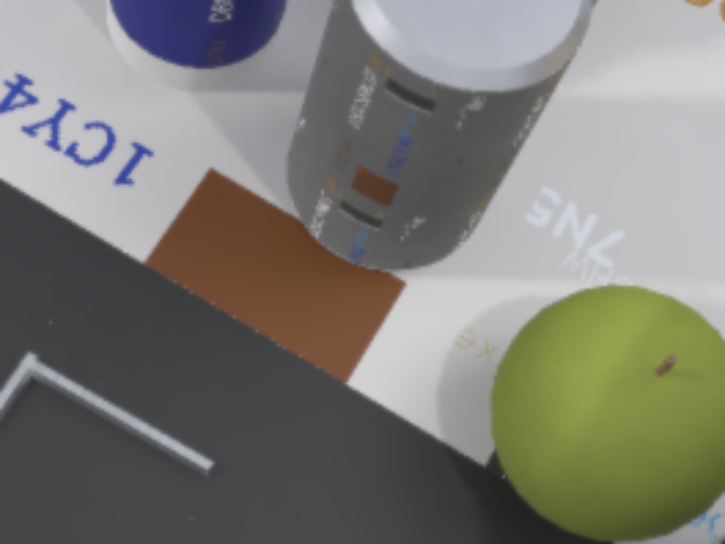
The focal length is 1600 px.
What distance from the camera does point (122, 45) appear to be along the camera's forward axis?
52.1 centimetres

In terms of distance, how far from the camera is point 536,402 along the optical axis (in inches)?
17.46

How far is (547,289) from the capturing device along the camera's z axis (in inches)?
20.47

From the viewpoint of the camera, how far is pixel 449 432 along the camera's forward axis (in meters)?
0.494

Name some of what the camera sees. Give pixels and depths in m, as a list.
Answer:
- can (432, 70): 0.404 m

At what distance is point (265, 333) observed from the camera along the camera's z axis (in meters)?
0.496

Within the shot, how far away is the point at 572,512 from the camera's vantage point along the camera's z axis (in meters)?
0.448
